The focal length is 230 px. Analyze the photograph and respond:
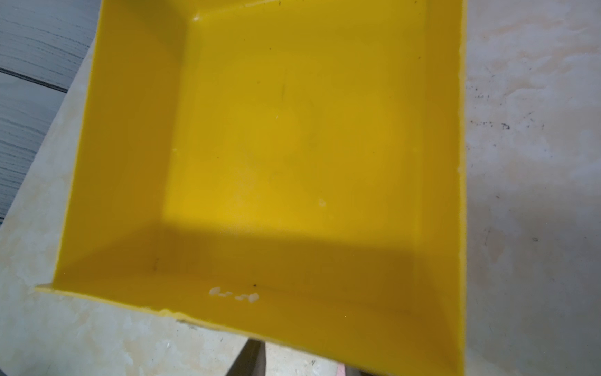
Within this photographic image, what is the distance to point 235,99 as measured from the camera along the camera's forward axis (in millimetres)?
169

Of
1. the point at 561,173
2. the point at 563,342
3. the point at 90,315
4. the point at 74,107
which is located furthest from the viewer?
the point at 74,107

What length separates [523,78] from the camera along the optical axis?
0.190 m

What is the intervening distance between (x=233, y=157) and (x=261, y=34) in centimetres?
8.4

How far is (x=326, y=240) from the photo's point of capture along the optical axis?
137 millimetres

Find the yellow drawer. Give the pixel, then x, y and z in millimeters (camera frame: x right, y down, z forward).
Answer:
(284, 128), at (-10, -35, 154)

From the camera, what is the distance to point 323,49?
0.514 ft

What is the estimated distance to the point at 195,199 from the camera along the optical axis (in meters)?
0.168

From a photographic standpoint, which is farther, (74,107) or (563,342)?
(74,107)

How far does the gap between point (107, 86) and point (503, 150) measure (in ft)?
0.916

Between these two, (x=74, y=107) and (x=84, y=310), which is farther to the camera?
(x=74, y=107)

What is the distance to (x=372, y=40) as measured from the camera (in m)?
0.153

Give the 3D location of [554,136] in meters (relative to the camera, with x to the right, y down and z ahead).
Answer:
(0.190, -0.036, 0.171)

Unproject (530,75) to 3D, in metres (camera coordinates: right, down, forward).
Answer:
(0.187, -0.085, 0.189)

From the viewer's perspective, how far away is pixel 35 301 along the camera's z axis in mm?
290

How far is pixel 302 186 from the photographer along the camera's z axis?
144 mm

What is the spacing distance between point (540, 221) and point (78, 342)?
44.5 centimetres

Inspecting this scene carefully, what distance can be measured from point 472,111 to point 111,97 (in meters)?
0.265
